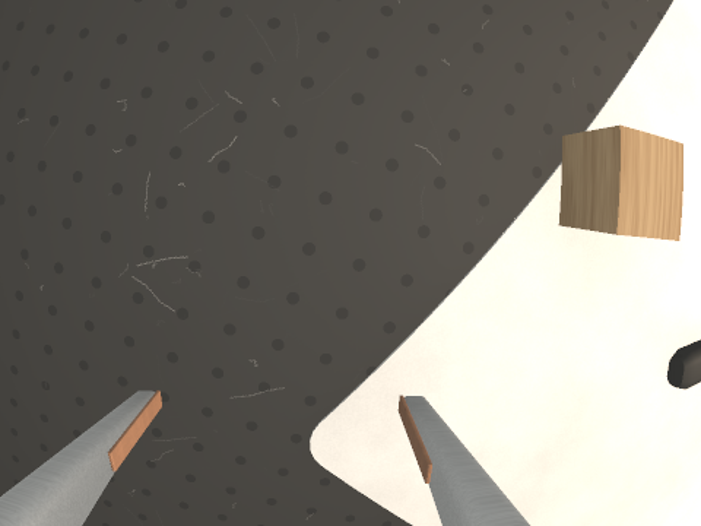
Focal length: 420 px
**Along the viewing direction, how far away is the point at (x=358, y=472)?
Options: 67 mm | 138 mm**
138 mm

**distance from camera to the plug at (x=698, y=361)?
Options: 17 mm | 135 mm | 67 mm | 34 mm**
135 mm

**In this image, is the cube at (x=622, y=183) over 200 mm away from the camera?
Options: Yes | No**
No

**For this image, determine the depth of the point at (x=270, y=195).
Options: 76 mm | 121 mm | 192 mm | 47 mm**
121 mm

**how far apart the point at (x=272, y=332) and the cube at (x=622, y=183)
Options: 114 mm | 62 mm | 390 mm | 211 mm**
114 mm

**So how far away from us is the point at (x=362, y=27) in this picture?
Options: 74 mm | 48 mm | 178 mm | 115 mm**
115 mm

**Could you check if the point at (x=669, y=273) is closer to the camera than 100 mm?
Options: No | Yes**
No

**Judging from the image, how far is the point at (x=669, y=273) from the plug at (x=698, y=361)?
Options: 23 mm | 43 mm | 79 mm**
43 mm

